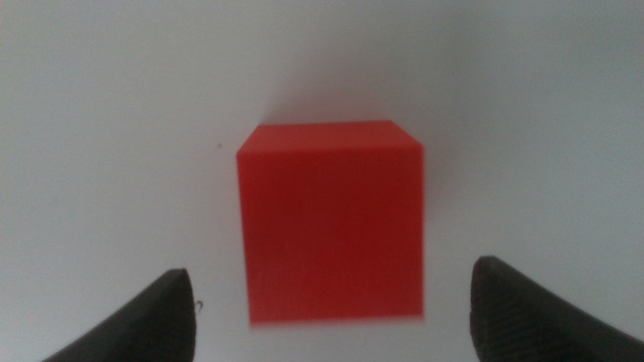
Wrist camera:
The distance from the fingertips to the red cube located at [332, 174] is 3.3 centimeters.
